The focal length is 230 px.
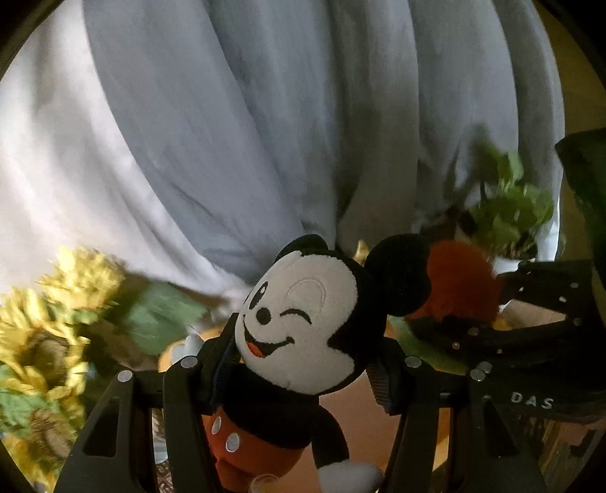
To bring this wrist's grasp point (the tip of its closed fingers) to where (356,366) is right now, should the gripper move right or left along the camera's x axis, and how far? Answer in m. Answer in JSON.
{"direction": "right", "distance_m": 0.020}

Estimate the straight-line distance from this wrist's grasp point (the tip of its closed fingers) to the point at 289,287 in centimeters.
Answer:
5.6

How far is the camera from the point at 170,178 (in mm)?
217

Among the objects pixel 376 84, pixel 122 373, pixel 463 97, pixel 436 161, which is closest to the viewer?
pixel 122 373

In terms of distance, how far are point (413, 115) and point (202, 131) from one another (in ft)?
0.68

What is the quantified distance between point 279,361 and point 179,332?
17.2 centimetres

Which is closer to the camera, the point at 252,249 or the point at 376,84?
the point at 376,84

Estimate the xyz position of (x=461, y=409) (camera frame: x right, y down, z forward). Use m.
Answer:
(0.054, 0.051, 0.051)

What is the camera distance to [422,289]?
8.4cm

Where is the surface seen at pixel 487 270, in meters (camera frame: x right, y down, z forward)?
(0.113, 0.008, 0.107)

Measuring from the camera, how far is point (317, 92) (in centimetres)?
19.5

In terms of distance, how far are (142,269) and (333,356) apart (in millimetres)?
242

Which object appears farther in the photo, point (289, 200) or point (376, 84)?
point (289, 200)

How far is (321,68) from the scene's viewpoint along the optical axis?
0.18 m

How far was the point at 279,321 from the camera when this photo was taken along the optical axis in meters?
0.08

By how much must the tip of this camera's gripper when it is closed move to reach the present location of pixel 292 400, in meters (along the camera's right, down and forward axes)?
(-0.002, 0.017, -0.058)

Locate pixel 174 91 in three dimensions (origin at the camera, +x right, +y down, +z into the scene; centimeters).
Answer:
(-10.3, -13.5, 13.2)

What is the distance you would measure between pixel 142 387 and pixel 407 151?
0.28 meters

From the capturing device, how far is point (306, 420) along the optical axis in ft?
0.22

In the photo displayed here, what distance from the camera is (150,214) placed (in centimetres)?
24.4

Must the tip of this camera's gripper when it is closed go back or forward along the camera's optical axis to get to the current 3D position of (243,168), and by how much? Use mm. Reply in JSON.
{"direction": "forward", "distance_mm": 61}

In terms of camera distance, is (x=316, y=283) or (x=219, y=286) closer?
(x=316, y=283)

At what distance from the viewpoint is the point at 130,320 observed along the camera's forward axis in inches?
6.91

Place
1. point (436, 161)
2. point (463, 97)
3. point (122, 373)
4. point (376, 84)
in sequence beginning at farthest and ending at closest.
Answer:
1. point (436, 161)
2. point (463, 97)
3. point (376, 84)
4. point (122, 373)

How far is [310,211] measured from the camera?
0.902 ft

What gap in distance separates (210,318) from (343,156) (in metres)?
0.23

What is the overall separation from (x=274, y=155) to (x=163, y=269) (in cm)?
17.9
